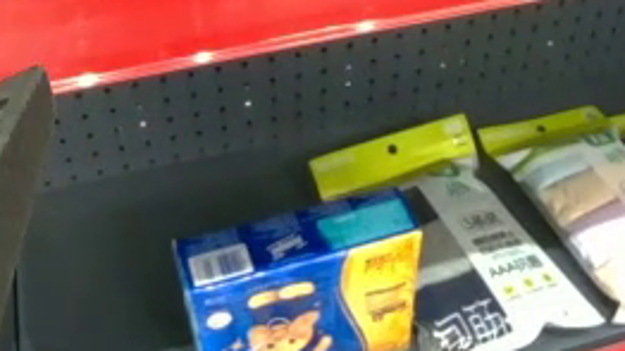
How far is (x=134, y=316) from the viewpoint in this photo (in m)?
0.654

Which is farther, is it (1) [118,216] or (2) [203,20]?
(1) [118,216]

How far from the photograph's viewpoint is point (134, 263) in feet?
2.266

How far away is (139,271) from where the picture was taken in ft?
2.246

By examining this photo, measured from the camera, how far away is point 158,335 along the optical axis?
0.641m

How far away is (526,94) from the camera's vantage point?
2.740 feet

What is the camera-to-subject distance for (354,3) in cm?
28.4

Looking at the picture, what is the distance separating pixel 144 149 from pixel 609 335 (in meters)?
0.443

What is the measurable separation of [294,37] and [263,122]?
19.26 inches

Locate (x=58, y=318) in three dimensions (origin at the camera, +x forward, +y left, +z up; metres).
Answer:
(0.654, 0.212, -0.119)

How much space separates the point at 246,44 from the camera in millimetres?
279

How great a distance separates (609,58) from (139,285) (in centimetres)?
55.5

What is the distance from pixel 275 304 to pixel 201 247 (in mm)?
62

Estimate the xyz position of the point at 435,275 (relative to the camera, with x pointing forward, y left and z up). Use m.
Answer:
(0.633, -0.098, -0.080)

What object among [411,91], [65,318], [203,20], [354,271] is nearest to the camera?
[203,20]

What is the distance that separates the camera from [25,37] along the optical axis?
259 millimetres

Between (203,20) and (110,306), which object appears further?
(110,306)

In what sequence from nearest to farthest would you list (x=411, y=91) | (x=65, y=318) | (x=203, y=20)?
(x=203, y=20) → (x=65, y=318) → (x=411, y=91)

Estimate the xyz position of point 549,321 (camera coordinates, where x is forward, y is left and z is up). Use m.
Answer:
(0.611, -0.182, -0.112)

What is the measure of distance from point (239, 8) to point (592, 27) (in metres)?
0.638

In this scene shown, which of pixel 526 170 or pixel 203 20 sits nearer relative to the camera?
pixel 203 20

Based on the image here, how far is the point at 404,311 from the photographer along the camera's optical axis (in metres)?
0.579

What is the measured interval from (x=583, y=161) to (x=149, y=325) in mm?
415
